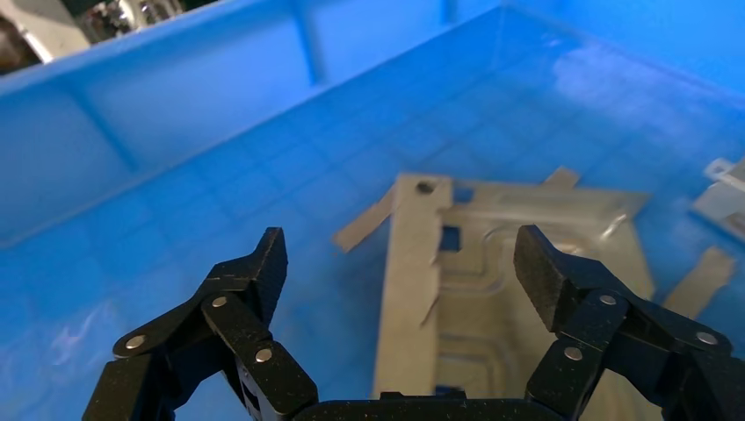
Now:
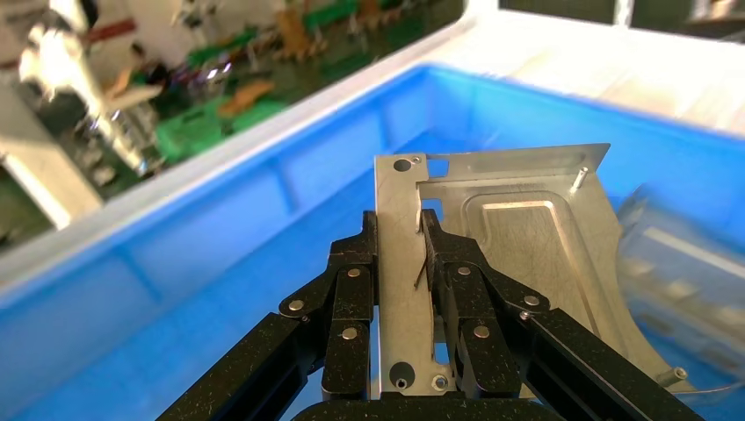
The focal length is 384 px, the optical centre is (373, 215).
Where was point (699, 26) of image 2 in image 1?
out of view
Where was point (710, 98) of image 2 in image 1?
out of view
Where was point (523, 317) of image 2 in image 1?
on the gripper
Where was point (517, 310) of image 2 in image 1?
on the gripper
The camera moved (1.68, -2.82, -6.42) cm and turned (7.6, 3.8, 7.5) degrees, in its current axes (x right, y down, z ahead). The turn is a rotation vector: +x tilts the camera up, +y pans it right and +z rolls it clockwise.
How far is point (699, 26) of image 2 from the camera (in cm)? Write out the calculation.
Match in image 1: out of view, so can't triangulate
Depth by eye ~ 133.5 cm
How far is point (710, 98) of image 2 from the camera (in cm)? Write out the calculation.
Match in image 1: out of view, so can't triangulate
Depth by eye ~ 38.6 cm
